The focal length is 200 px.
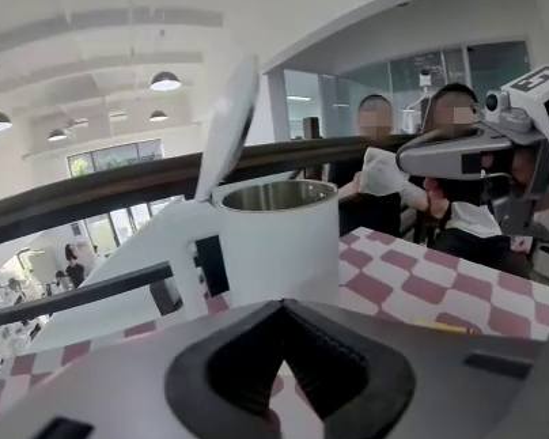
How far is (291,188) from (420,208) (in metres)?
0.923

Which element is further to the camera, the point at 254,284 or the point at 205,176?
the point at 254,284

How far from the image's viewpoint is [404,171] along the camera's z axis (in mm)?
177

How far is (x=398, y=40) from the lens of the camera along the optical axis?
216.8 cm

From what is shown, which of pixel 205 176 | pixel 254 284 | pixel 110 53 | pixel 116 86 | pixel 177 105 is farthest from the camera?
pixel 177 105

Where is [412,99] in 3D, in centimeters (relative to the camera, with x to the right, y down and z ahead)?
(233.5, -196.1, 267.6)

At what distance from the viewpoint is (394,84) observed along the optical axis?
2792 millimetres

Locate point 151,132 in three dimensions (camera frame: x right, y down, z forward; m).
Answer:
(-3.496, -2.390, 4.924)

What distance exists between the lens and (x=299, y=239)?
6.97 inches

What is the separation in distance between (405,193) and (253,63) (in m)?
0.978

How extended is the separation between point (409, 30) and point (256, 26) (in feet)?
7.594

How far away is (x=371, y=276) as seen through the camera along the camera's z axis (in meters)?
0.420

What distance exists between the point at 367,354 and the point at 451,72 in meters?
3.920

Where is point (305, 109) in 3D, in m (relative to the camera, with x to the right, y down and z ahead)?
(0.631, -2.250, 3.778)

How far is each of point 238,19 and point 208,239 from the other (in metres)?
4.025

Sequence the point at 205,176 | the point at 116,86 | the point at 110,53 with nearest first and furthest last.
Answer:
the point at 205,176
the point at 110,53
the point at 116,86

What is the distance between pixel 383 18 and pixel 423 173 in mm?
3102

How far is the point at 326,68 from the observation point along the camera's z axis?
128.66 inches

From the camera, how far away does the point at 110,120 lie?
412.4 cm

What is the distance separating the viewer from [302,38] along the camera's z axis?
1.763 m

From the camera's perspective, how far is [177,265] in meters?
0.185

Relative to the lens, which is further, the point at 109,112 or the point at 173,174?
the point at 109,112

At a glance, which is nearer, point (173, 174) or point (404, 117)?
point (173, 174)
